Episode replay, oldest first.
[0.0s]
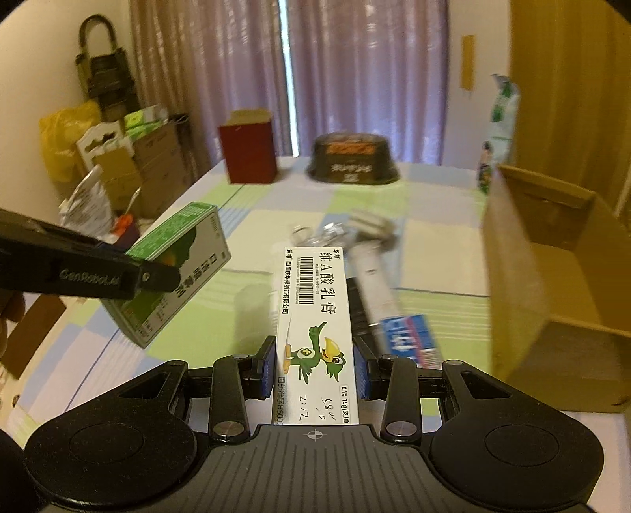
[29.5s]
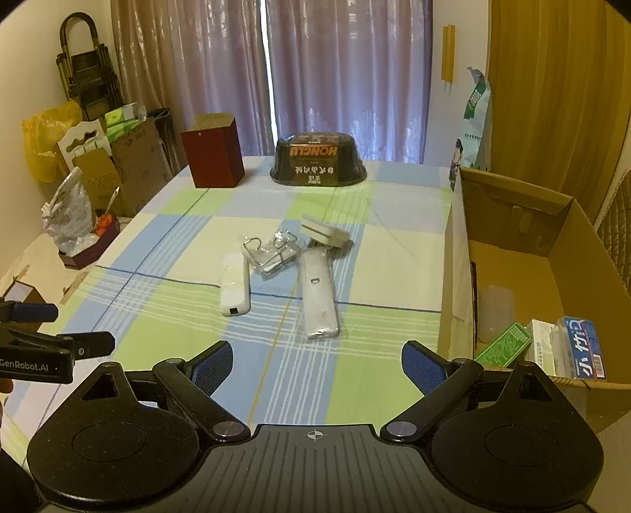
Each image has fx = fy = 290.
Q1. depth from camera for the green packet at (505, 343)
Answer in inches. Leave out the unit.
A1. 9.7

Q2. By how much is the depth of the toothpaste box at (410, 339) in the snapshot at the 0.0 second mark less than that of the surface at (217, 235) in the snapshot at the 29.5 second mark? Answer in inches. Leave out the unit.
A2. 8.7

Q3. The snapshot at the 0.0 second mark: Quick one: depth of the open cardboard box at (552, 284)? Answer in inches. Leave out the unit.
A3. 13.6

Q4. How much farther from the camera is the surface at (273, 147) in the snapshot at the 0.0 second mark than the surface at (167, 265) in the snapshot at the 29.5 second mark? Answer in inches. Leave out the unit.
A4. 6.6

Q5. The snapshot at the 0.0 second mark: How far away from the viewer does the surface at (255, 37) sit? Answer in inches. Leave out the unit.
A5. 45.4

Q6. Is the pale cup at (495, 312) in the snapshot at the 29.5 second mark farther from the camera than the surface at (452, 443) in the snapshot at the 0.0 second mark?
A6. yes

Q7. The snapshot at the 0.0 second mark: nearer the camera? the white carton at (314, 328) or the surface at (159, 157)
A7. white carton at (314, 328)

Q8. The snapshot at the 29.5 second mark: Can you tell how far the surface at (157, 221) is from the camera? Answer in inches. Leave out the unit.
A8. 21.5

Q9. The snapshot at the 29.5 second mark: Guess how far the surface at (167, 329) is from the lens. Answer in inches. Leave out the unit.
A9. 13.9

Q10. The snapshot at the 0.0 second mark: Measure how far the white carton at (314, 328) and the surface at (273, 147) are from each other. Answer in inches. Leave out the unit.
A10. 22.5

